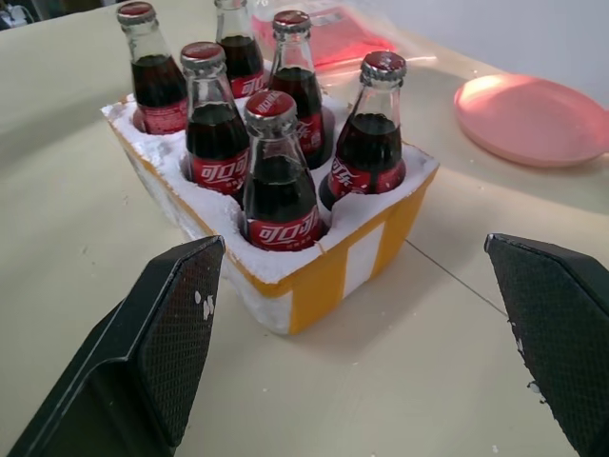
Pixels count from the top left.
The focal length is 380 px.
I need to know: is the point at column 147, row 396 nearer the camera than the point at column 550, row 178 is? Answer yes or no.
Yes.
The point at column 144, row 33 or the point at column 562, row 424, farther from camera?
point at column 144, row 33
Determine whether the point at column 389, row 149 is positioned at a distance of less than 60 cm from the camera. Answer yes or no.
Yes.
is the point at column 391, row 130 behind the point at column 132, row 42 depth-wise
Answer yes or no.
No.
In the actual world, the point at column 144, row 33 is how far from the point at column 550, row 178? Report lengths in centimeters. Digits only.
44.0
